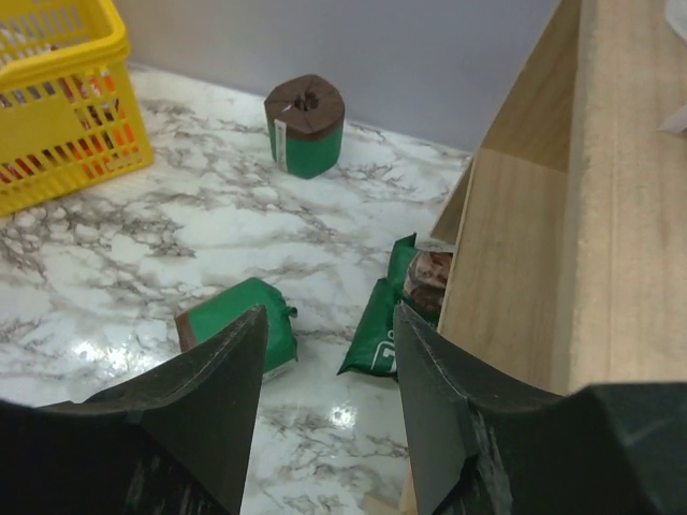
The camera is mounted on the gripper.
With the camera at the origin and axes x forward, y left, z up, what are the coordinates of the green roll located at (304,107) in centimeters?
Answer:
61.3, 6.1, 22.1
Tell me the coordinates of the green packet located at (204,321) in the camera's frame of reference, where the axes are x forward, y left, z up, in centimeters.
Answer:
47.2, 15.9, -6.9
